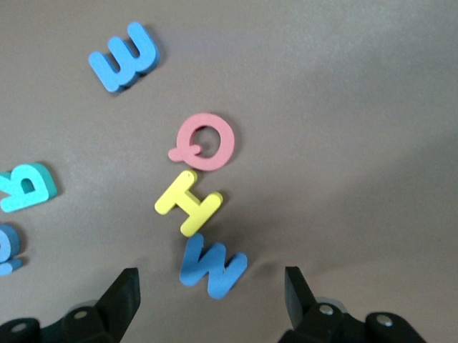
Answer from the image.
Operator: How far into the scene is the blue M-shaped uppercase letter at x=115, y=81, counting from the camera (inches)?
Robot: 6.1 in
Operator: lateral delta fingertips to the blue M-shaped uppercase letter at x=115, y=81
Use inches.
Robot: 2.1 in to the left
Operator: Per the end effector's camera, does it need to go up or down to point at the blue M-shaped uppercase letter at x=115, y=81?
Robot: up
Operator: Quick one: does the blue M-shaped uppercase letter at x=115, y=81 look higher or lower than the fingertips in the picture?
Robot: higher
